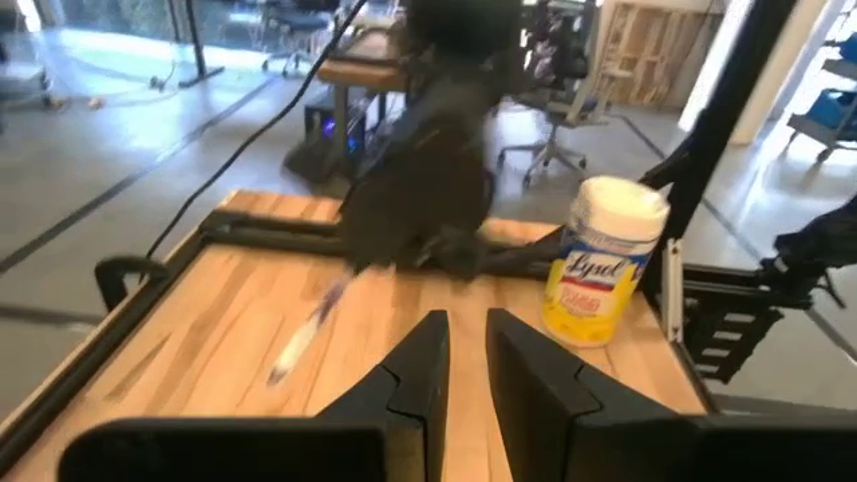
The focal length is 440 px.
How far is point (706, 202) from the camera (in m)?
3.07
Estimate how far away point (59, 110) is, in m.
3.43
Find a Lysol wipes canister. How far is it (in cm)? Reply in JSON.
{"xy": [620, 212], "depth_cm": 49.1}
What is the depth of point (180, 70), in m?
4.52
